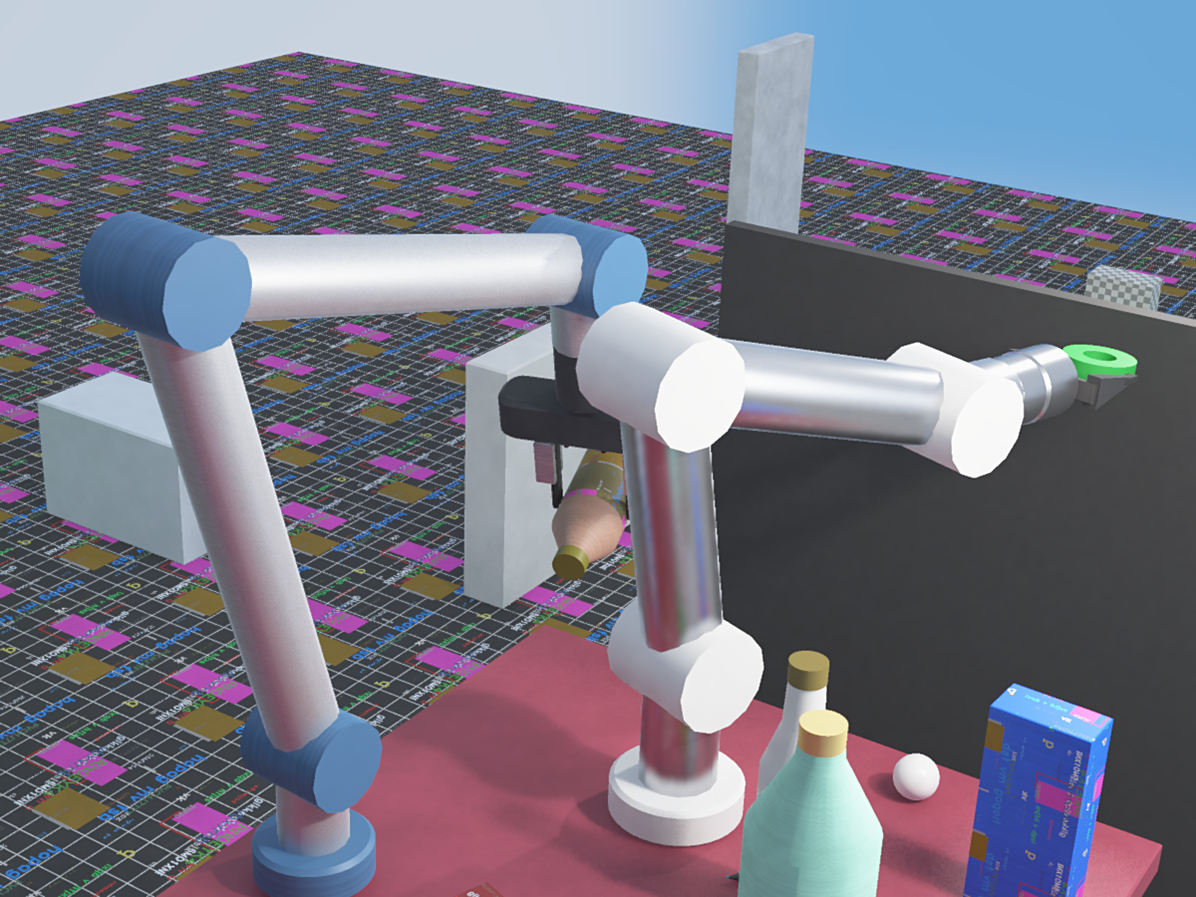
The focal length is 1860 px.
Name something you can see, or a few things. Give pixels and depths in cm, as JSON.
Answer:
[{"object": "bottle", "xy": [589, 514], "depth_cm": 163.8}, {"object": "ball", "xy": [916, 776], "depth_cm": 160.0}]

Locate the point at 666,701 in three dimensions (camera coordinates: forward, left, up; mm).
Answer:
(1498, -55, -204)

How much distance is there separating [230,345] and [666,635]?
44.8 cm

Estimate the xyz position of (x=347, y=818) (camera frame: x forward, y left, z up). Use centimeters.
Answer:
(147.3, 19.9, -29.3)

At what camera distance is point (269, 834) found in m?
1.483

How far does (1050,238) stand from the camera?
18.242ft

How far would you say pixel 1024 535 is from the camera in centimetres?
194.7

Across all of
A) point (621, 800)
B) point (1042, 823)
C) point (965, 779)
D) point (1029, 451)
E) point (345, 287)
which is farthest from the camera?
point (1029, 451)

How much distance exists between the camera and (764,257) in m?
2.010

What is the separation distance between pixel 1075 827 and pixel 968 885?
11.9 centimetres

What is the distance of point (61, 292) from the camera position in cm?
480.0

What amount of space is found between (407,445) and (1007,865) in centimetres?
266.1

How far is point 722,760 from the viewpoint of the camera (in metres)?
1.604

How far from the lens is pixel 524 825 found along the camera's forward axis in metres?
1.566

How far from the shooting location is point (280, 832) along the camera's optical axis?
1465mm

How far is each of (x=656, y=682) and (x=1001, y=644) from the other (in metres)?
0.638

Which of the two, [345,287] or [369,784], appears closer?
[345,287]

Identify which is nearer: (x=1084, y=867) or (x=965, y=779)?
(x=1084, y=867)
